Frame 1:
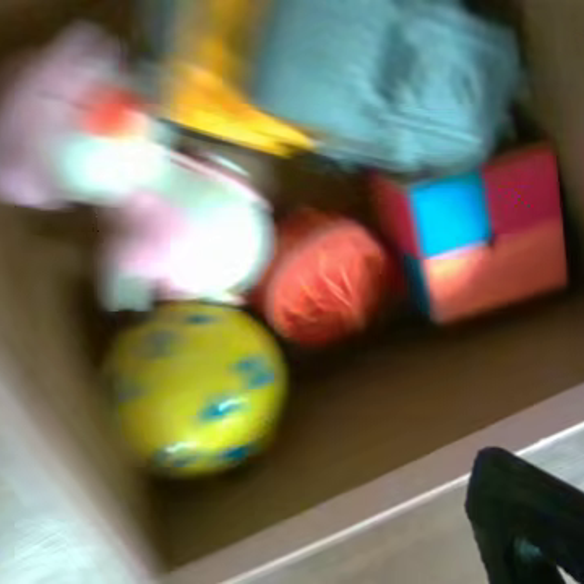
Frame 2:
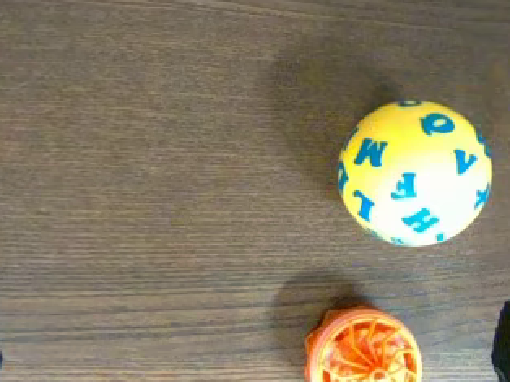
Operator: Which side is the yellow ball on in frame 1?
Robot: left
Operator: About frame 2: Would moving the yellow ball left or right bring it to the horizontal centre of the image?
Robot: left
